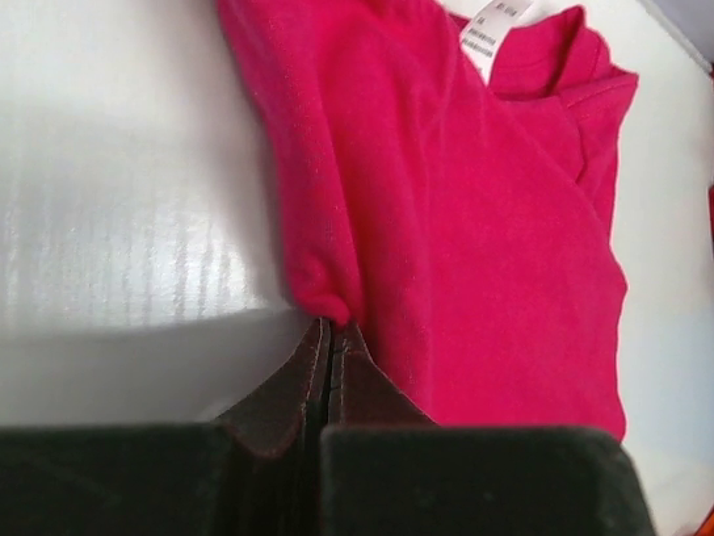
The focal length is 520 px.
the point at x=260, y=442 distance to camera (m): 0.07
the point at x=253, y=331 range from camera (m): 0.14
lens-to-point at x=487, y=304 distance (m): 0.19
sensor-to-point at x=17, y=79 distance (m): 0.10
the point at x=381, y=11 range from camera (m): 0.16
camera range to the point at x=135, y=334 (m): 0.12
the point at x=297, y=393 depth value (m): 0.09
